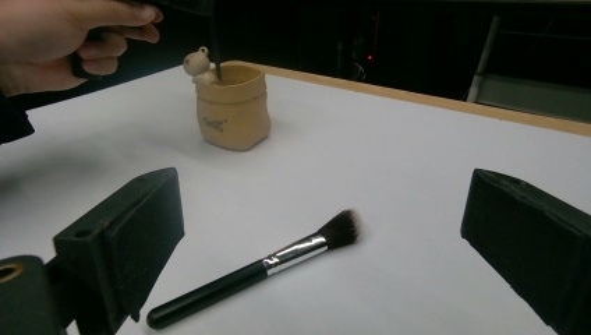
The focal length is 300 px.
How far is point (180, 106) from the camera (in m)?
0.461
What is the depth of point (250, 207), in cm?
26.2
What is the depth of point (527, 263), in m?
0.070
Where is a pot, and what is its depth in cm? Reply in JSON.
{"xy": [232, 105], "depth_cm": 31.0}
